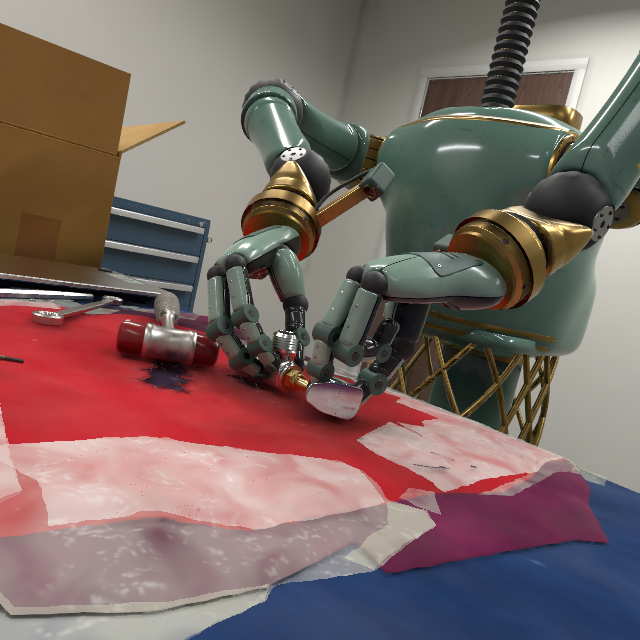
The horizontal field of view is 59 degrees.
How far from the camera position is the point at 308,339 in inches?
15.96

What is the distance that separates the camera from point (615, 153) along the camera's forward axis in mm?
369

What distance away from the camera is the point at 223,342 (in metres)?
0.370

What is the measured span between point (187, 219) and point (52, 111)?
1.708 meters

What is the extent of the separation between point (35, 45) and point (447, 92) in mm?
2696

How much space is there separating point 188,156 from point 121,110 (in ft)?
7.188

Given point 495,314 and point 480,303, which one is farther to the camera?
point 495,314

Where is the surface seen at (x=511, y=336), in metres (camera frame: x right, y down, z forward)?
(0.250, 0.022, 0.743)

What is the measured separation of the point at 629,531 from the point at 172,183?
280.5 cm

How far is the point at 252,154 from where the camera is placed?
3.131 metres

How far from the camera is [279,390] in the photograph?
384 mm

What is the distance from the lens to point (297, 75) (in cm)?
322.3

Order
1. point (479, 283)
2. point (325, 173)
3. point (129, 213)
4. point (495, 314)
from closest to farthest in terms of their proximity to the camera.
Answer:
point (479, 283)
point (325, 173)
point (495, 314)
point (129, 213)

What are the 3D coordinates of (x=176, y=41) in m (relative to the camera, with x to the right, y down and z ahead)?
(-0.673, -1.306, 2.668)

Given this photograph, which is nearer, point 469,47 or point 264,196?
point 264,196

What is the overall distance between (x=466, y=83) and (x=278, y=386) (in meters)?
2.982

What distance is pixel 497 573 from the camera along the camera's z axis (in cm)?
21.0

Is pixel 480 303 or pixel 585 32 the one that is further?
pixel 585 32

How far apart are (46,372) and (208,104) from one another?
111.04 inches

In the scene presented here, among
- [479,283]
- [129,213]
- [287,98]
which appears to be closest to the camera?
[479,283]

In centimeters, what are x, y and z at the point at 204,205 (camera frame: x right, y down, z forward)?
(-60.7, -60.1, 298.9)

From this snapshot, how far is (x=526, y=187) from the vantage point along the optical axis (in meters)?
0.648

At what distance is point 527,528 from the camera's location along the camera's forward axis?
0.252 m
